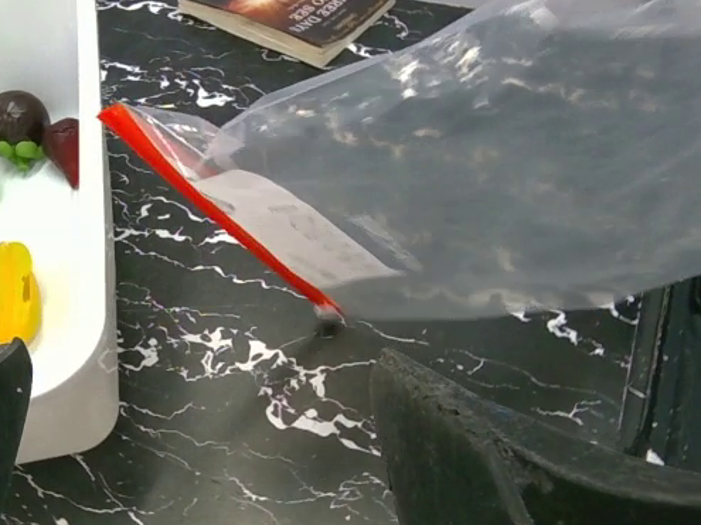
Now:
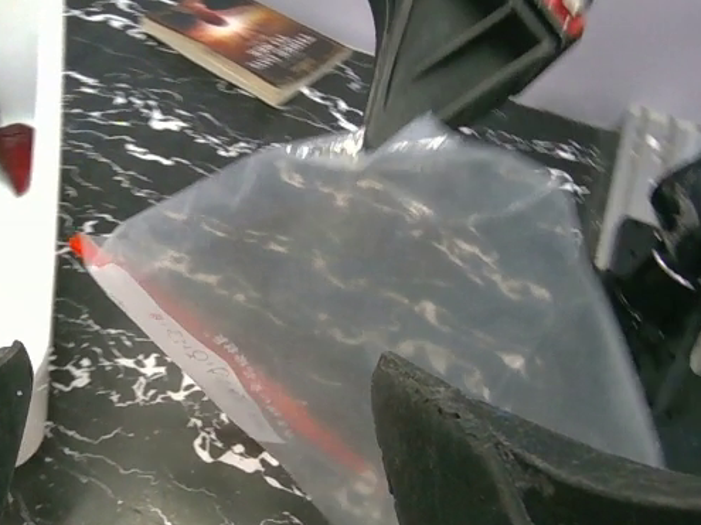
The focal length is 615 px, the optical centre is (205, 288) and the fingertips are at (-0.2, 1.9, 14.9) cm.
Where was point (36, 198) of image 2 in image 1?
[86, 187]
